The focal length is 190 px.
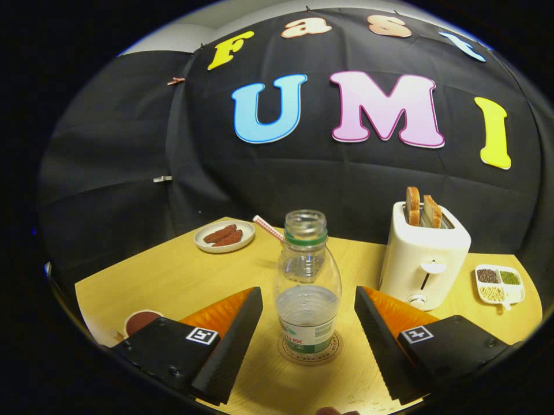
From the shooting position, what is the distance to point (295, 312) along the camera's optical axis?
0.395 ft

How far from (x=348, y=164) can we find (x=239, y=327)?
1.761 ft

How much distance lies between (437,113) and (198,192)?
1061mm

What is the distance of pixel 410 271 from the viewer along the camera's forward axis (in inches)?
7.49

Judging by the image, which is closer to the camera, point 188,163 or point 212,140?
point 212,140

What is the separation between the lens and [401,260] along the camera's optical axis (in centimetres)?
20.0

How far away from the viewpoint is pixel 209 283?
35.9 cm

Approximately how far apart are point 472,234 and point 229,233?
0.79 meters

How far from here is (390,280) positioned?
0.719 feet

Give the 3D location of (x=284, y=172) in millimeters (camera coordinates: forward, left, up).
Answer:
(630, -24, 135)

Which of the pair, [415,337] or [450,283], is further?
[450,283]

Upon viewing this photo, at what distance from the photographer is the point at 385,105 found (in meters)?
0.41

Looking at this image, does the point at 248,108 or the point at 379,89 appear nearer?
the point at 379,89

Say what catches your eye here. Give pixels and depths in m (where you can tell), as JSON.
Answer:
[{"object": "clear plastic bottle", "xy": [307, 288]}, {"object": "white toaster", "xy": [424, 256], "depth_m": 0.175}, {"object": "round coaster", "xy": [310, 359]}, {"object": "wooden counter", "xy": [179, 276], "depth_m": 0.382}]

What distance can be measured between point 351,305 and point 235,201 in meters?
0.69

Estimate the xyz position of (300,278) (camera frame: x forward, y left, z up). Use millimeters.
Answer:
(122, -15, -56)

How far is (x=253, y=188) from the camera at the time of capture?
71.7 cm

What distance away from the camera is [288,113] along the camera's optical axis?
563 mm
